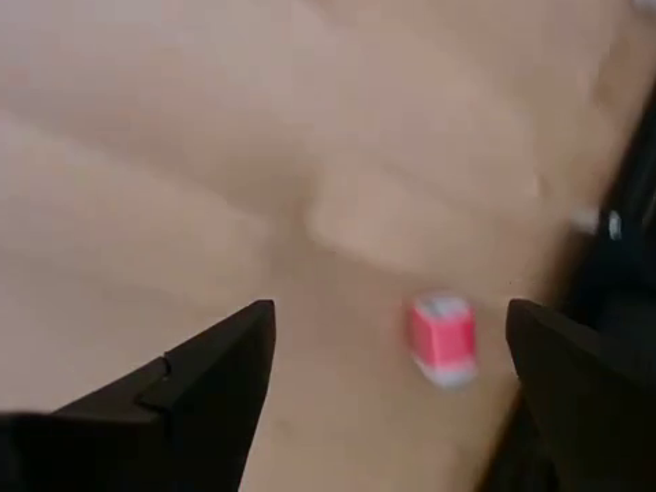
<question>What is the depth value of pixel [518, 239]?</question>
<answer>25.9 centimeters from the camera.</answer>
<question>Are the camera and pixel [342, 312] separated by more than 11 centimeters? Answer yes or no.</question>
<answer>Yes.</answer>
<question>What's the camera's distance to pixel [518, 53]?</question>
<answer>I'd estimate 23.0 centimeters.</answer>
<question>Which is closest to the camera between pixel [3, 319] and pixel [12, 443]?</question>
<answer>I'd say pixel [12, 443].</answer>
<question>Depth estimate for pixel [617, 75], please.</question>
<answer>I'd say 26.0 centimeters.</answer>
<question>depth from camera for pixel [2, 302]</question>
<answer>Its depth is about 17.2 centimeters.</answer>
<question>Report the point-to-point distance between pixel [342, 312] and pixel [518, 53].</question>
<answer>approx 16.7 centimeters</answer>
